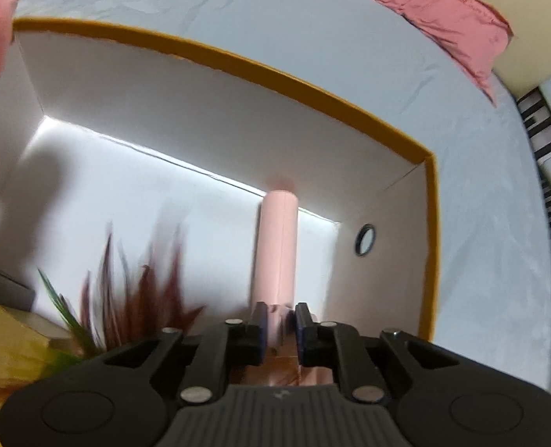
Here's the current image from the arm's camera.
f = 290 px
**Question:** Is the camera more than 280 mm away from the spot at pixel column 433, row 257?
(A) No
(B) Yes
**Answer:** A

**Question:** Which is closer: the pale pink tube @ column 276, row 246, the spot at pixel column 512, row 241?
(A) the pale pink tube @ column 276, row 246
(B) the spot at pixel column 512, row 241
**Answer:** A

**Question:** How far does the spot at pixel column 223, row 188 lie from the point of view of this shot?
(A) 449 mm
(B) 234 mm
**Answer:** B

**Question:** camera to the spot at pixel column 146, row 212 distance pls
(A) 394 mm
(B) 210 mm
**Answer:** B

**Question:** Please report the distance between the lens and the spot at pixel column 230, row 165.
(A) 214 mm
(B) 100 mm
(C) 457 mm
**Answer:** A

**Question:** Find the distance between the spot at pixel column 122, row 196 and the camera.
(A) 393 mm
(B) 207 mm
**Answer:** B

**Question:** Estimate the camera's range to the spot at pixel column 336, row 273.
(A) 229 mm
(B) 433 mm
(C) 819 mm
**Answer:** A

